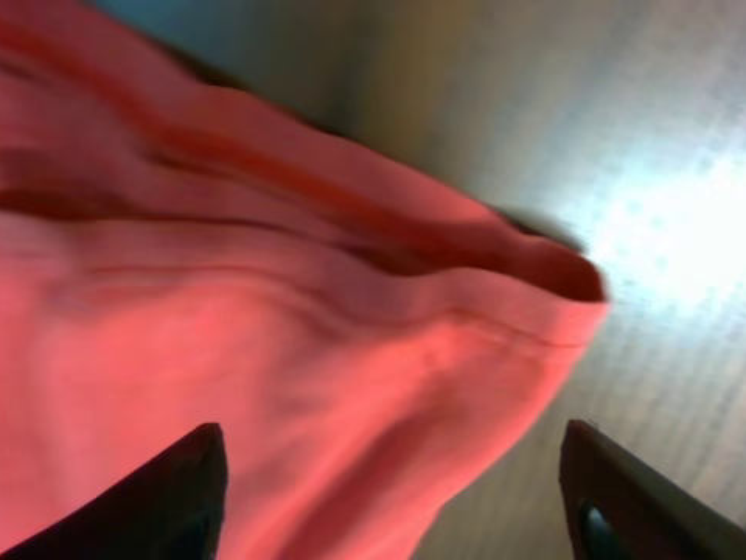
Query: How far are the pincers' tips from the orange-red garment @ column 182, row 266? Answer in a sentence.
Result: The gap between the jaw tips and the orange-red garment is about 3 in.
